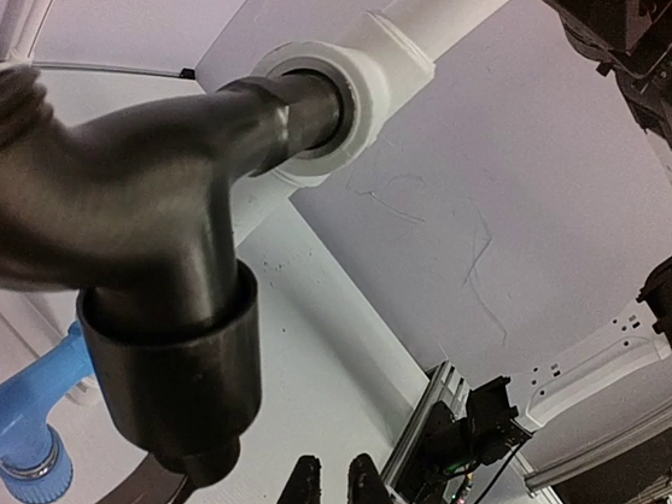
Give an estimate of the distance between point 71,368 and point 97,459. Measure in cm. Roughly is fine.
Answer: Approximately 17 centimeters.
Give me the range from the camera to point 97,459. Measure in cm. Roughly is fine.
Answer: It's 25 centimeters away.
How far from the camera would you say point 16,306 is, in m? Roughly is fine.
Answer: The depth is 0.26 meters.
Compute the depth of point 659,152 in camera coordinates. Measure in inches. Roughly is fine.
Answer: Somewhere near 10 inches.
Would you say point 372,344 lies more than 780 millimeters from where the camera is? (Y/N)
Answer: N
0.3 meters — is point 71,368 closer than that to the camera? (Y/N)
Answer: Y
